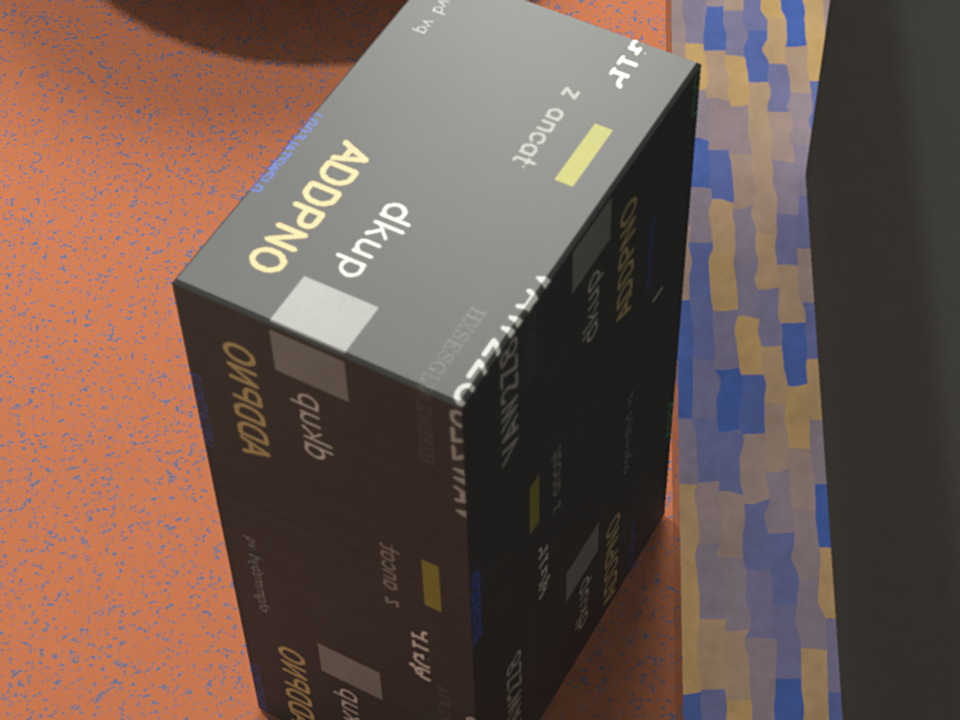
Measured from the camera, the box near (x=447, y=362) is 383 mm away.
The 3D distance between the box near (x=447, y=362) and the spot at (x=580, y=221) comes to 41 mm.
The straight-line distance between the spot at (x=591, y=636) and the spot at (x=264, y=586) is 99 mm.
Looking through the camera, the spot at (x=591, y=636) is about 533 mm away.
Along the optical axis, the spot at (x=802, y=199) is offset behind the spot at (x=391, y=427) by 1293 mm.
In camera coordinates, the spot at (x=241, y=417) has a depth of 421 mm.
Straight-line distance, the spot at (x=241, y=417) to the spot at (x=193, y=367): 14 mm.
